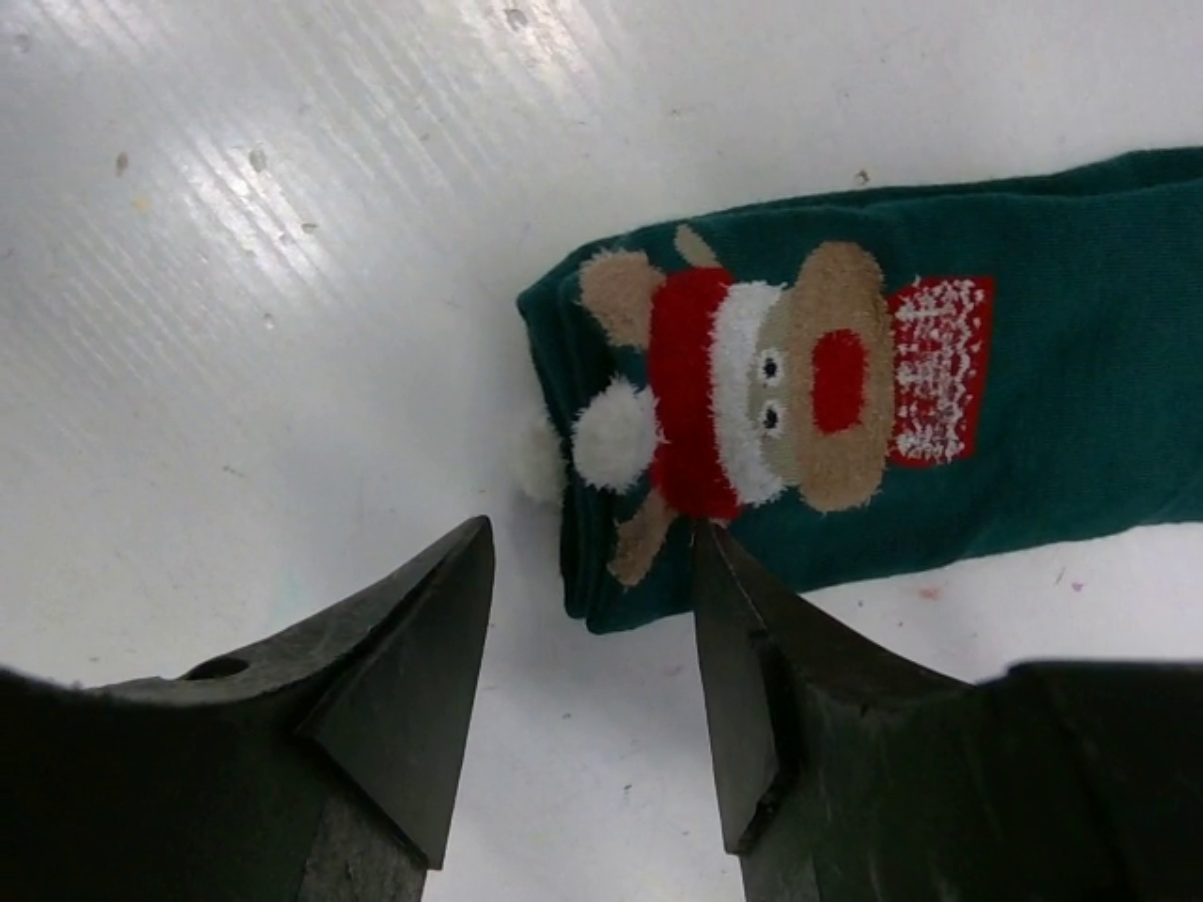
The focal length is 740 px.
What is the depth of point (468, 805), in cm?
19.6
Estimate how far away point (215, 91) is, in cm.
13.5
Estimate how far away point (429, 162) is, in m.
0.143
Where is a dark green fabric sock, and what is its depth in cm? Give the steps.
Position in the image: (895, 380)
Endpoints: (848, 193), (920, 568)
Size in the image = sqrt((920 - 848)^2 + (568 - 193)^2) = 382 px
Actual size: about 9.0 cm
Depth = focal length * actual size / size in the image = 740 * 9.0 / 382 = 17.4 cm
